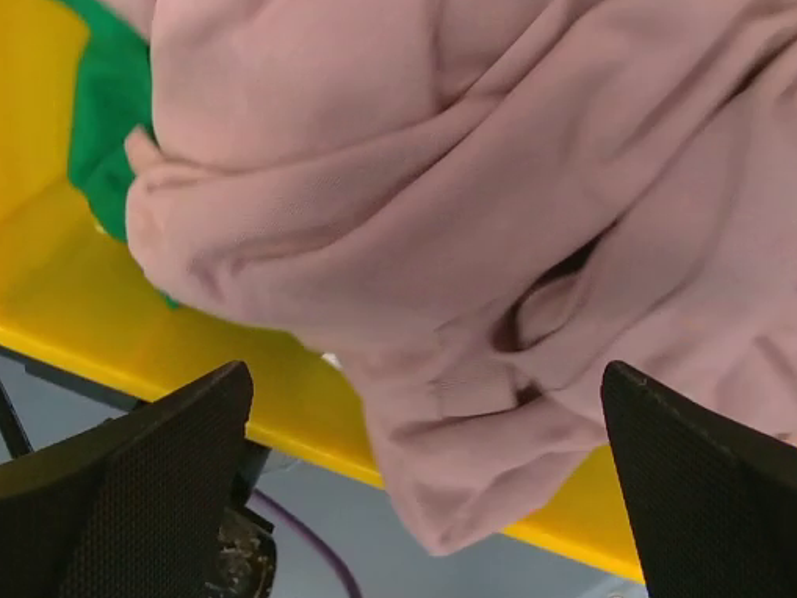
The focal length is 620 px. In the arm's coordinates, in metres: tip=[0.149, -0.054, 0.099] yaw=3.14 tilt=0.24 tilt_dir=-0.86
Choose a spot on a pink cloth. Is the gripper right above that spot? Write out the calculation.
Pink cloth: at (414, 102)
Going straight down, the gripper lands at: (436, 314)
Error right in the image ≈ -0.006 m
Error up in the image ≈ 0.055 m
Image right, in the arm's axes = (cos(yaw), sin(yaw)) = (cos(3.14), sin(3.14)) = (-1.000, 0.002)
Image up, in the arm's axes = (-sin(yaw), cos(yaw)) = (-0.002, -1.000)
Move = error right × image right + error up × image up = -0.006 × (-1.000, 0.002) + 0.055 × (-0.002, -1.000) = (0.006, -0.055) m
Target = tip + move = (0.149, -0.054) + (0.006, -0.055) = (0.155, -0.109) m
Distance to move = √(0.006² + (-0.055)²) = 0.055 m
Lined up (within 0.02 m)? 0.055 ≥ 0.02, so no
